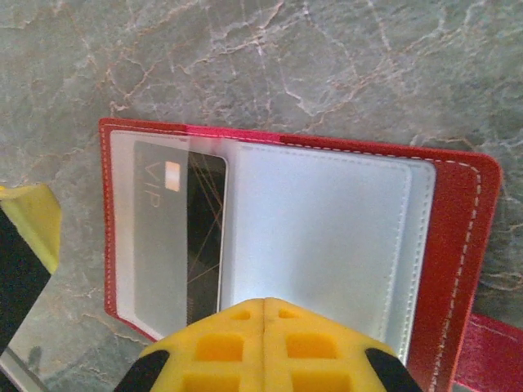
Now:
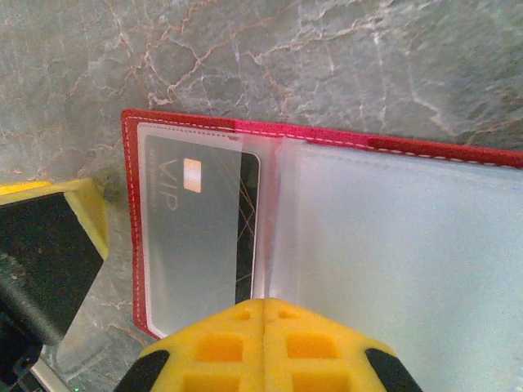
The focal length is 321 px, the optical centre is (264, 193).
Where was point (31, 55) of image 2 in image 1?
[17, 76]
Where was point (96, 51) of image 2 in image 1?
[69, 70]
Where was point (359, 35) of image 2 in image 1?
[249, 49]
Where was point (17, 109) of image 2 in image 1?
[4, 124]
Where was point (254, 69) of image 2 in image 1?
[184, 77]
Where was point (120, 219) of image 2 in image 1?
[90, 212]
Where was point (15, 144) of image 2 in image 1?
[1, 156]
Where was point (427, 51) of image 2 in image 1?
[290, 58]
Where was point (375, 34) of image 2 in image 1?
[259, 47]
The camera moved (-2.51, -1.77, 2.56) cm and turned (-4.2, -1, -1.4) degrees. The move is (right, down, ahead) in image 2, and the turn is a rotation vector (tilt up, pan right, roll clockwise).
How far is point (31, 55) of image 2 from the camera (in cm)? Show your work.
In image 1: (17, 76)
Lens distortion: small
With the camera's turn undone = (17, 76) rotated by (4.2, 1, 1.4) degrees = (22, 44)
Parallax in y = 44 - 55 = -11 px
Pixels from centre = 44 - 193 = -149 px
Depth = (focal length * move down - pixels from centre * move ahead) / parallax = (321 * (-1.77) - (-149) * 2.56) / (-11) = (-568.17 - (-381.44)) / (-11) = -186.73 / (-11) = 17.0 cm
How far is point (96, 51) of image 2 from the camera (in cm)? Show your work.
In image 1: (69, 70)
Lens distortion: small
With the camera's turn undone = (69, 70) rotated by (4.2, 1, 1.4) degrees = (74, 39)
Parallax in x = 74 - 96 = -22 px
Pixels from centre = 74 - 264 = -190 px
Depth = (focal length * move right - pixels from centre * move ahead) / parallax = (321 * (-2.51) - (-190) * 2.56) / (-22) = (-805.71 - (-486.4)) / (-22) = -319.31 / (-22) = 14.5 cm
